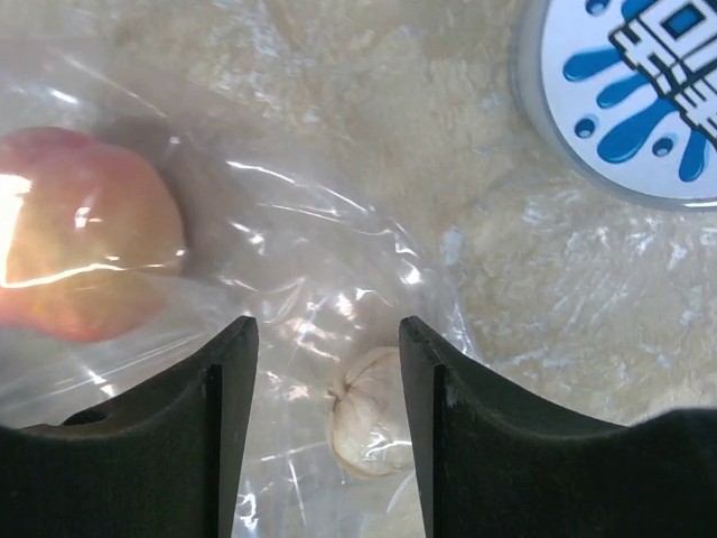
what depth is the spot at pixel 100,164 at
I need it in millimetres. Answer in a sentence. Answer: The z-distance from the camera to the spot at pixel 100,164 is 155mm.
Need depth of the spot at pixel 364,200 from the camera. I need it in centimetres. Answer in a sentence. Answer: Looking through the camera, the spot at pixel 364,200 is about 18.2cm away.
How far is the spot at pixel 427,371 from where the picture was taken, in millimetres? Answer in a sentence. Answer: In camera coordinates, the spot at pixel 427,371 has a depth of 107mm.
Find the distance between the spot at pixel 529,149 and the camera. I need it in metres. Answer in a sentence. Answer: The spot at pixel 529,149 lies at roughly 0.163m from the camera.
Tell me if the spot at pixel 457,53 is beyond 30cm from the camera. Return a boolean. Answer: false
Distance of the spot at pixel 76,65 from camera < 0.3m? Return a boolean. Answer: true
